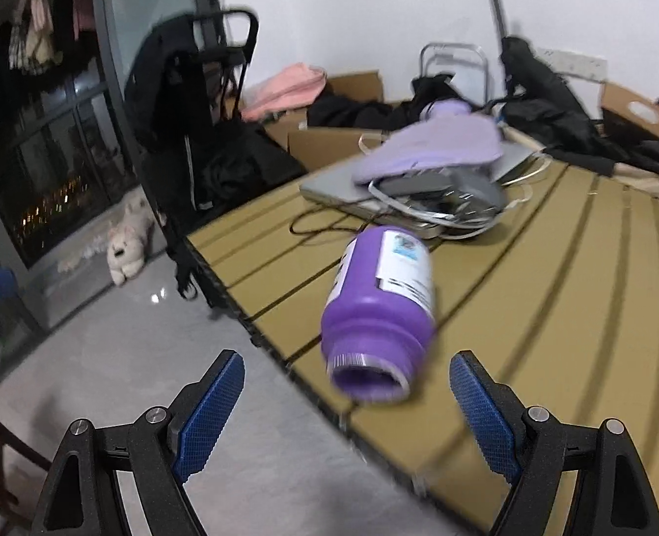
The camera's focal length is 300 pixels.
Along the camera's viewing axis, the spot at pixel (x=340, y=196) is 346 mm out.
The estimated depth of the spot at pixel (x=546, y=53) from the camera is 585 mm.
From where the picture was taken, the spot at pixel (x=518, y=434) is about 61 mm away.
